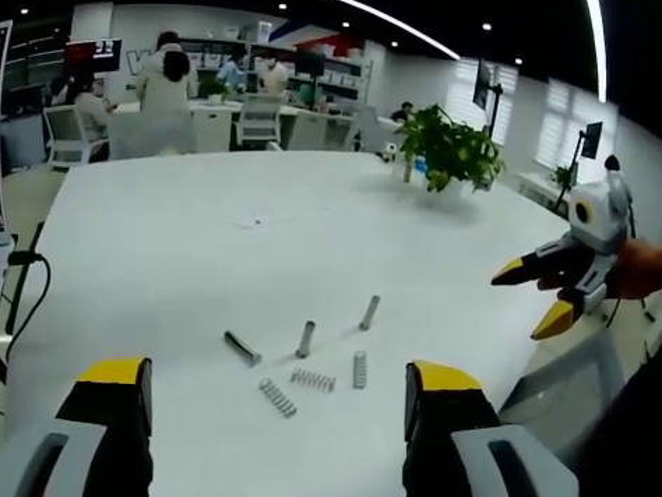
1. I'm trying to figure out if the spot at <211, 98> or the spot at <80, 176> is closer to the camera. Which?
the spot at <80, 176>
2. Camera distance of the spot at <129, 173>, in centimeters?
74.7 cm
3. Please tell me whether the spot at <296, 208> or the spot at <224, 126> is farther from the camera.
the spot at <224, 126>
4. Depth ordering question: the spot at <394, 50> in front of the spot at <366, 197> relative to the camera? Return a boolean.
false
